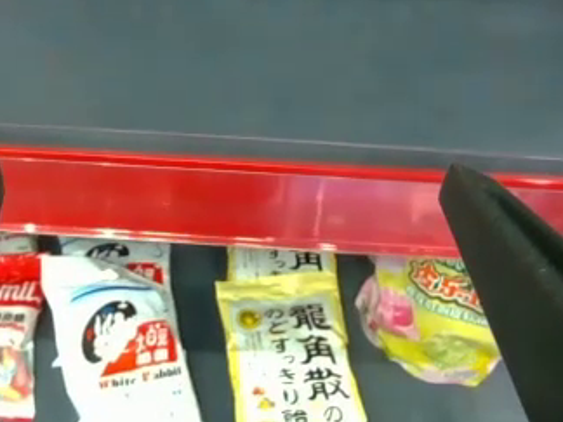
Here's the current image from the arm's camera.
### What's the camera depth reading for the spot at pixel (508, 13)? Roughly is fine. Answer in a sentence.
It's roughly 0.28 meters from the lens.

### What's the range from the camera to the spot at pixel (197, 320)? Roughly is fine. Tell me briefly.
Close to 0.55 meters.

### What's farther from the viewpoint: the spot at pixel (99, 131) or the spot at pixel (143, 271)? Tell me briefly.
the spot at pixel (143, 271)

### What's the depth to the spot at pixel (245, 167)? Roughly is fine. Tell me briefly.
Approximately 0.20 meters.

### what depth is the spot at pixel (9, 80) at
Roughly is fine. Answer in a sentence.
Its depth is about 0.22 meters.

